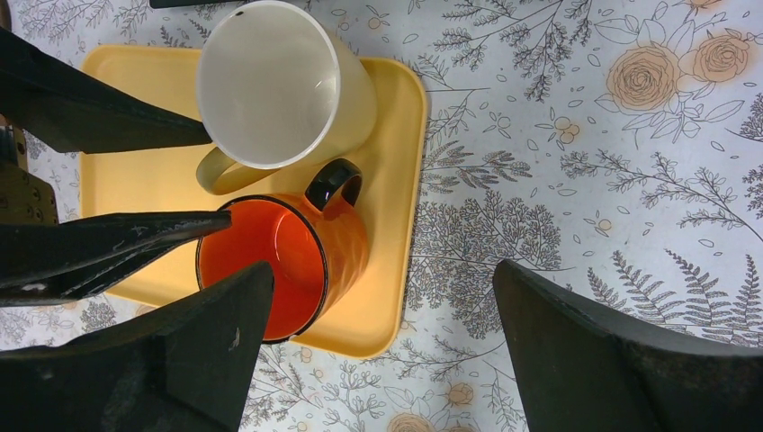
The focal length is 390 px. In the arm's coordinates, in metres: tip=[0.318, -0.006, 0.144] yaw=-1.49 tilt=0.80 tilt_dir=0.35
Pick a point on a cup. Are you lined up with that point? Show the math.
Cup: pixel (284, 85)
Going straight down, the gripper lands at: (436, 225)
Gap right in the image ≈ -0.096 m
Gap up in the image ≈ 0.095 m
Image right, in the arm's axes = (cos(yaw), sin(yaw)) = (cos(-1.49), sin(-1.49)) = (0.081, -0.997)
Image up, in the arm's axes = (-sin(yaw), cos(yaw)) = (0.997, 0.081)
Move = gap right × image right + gap up × image up = -0.096 × (0.081, -0.997) + 0.095 × (0.997, 0.081) = (0.087, 0.103) m
New position = tip + move = (0.318, -0.006) + (0.087, 0.103) = (0.405, 0.097) m
Distance to move = √(0.087² + 0.103²) = 0.135 m
Lined up (within 0.02 m)? 0.135 ≥ 0.02, so no
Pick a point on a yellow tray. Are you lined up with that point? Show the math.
Yellow tray: pixel (136, 180)
Going straight down, the gripper lands at: (436, 225)
Gap right in the image ≈ -0.268 m
Gap up in the image ≈ 0.033 m
Image right, in the arm's axes = (cos(yaw), sin(yaw)) = (cos(-1.49), sin(-1.49)) = (0.081, -0.997)
Image up, in the arm's axes = (-sin(yaw), cos(yaw)) = (0.997, 0.081)
Move = gap right × image right + gap up × image up = -0.268 × (0.081, -0.997) + 0.033 × (0.997, 0.081) = (0.011, 0.270) m
New position = tip + move = (0.318, -0.006) + (0.011, 0.270) = (0.329, 0.264) m
Distance to move = √(0.011² + 0.270²) = 0.270 m
Lined up (within 0.02 m)? 0.270 ≥ 0.02, so no
